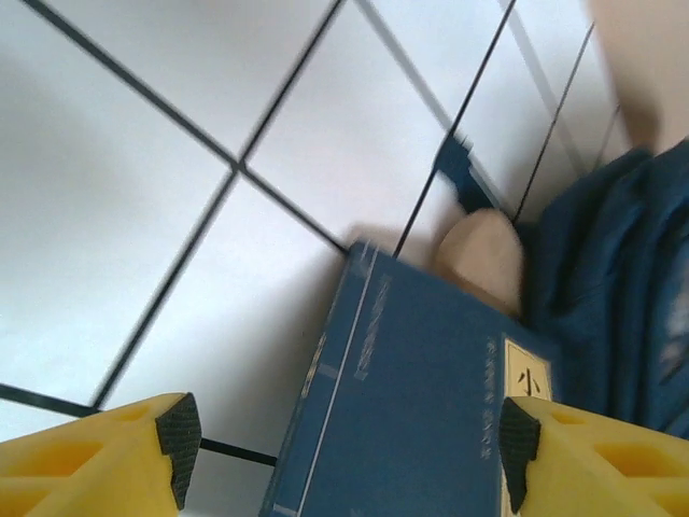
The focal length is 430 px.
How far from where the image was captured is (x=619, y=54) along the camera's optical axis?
0.388 metres

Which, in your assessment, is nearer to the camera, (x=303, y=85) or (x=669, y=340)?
(x=303, y=85)

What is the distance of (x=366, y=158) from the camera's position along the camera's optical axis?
0.682ft

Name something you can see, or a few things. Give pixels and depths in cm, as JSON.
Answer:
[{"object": "cover", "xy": [420, 399], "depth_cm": 17.7}]

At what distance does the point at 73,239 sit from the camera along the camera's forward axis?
131 mm

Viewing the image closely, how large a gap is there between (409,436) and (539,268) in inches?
5.14

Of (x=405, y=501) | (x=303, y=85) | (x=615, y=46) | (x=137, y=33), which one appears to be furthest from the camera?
(x=615, y=46)

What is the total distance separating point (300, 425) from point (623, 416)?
208 mm

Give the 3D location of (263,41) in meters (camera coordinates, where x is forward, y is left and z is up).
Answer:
(0.165, 0.031, 0.086)

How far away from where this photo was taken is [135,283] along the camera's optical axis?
0.145 metres

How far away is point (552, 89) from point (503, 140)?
83 millimetres

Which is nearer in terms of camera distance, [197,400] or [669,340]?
[197,400]

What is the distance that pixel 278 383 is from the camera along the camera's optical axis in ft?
0.621

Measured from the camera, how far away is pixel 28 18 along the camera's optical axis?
11.8 centimetres

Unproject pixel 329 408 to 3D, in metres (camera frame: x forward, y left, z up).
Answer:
(0.158, 0.005, -0.055)

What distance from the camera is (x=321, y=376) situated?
0.162 m

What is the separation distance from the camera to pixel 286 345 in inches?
7.48

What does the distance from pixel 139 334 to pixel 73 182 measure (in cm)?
5.4
